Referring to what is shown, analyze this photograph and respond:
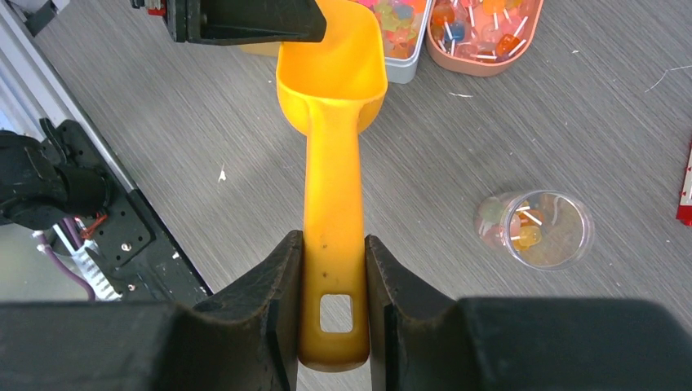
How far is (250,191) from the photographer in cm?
42.6

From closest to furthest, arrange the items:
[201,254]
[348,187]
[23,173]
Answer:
[348,187] < [23,173] < [201,254]

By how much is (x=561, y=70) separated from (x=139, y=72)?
50.1 cm

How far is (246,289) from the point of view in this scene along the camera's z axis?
0.281 ft

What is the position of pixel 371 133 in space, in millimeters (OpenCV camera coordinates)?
(34, -75, 403)

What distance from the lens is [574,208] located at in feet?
0.88

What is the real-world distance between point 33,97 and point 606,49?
27.64 inches

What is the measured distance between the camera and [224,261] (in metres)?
0.43

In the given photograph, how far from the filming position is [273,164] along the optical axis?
42.2cm

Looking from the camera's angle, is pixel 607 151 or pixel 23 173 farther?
pixel 607 151

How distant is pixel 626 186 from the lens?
361 millimetres

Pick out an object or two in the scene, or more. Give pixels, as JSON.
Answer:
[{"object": "clear cup", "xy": [534, 230]}]

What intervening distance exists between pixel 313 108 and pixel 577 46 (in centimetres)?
35.9

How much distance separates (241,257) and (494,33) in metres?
0.38

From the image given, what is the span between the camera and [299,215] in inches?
16.41

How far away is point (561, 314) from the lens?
33mm

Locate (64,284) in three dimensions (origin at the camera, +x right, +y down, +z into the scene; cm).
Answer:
(-37.2, 11.4, 46.8)
